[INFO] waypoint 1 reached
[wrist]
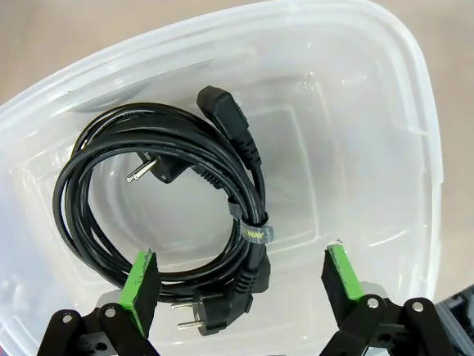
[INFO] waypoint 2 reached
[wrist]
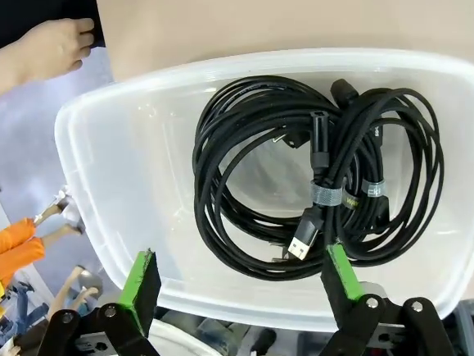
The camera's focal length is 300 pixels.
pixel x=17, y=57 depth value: 298 millimeters
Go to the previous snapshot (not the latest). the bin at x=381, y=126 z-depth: 224 millimeters
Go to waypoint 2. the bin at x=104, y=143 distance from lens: 256 millimeters
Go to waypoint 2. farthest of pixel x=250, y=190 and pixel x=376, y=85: pixel x=250, y=190
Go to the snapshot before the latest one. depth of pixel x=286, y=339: 296 millimeters
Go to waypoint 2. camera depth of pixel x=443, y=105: 221 millimeters
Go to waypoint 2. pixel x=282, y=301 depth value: 252 millimeters
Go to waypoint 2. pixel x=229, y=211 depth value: 279 millimeters
